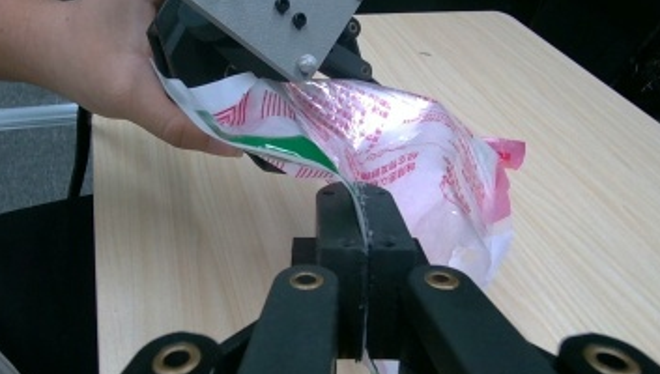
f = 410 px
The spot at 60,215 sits 37.0 centimeters from the camera.
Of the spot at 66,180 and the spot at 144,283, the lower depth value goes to the spot at 144,283.
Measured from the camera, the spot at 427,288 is 7.1 centimeters away.
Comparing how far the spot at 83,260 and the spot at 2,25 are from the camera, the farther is the spot at 83,260.
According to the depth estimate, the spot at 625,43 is 134.9 centimeters from the camera.
